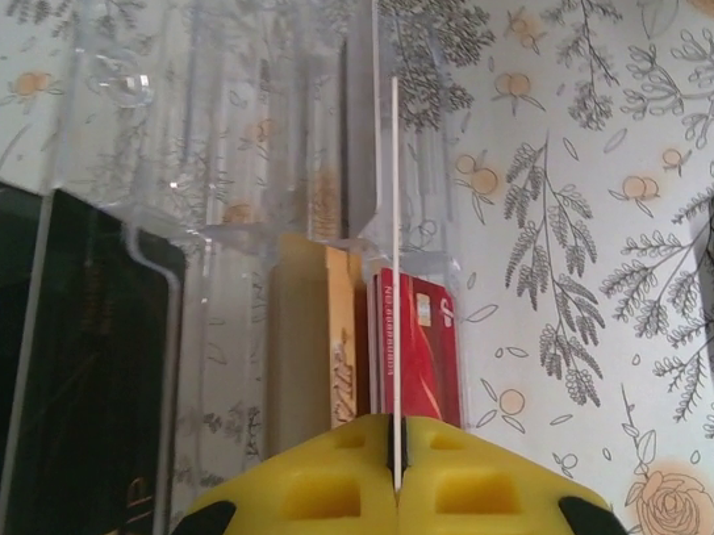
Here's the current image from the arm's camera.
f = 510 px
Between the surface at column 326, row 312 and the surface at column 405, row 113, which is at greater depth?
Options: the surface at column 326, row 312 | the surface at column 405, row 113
the surface at column 405, row 113
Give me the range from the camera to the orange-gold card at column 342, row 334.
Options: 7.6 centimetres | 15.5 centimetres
15.5 centimetres
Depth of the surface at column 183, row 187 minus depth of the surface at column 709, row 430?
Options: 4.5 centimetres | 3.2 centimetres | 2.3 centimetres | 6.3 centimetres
6.3 centimetres
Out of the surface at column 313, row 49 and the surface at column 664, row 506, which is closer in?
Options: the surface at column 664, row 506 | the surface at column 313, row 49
the surface at column 664, row 506
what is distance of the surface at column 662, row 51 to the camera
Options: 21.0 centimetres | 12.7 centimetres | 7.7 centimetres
21.0 centimetres
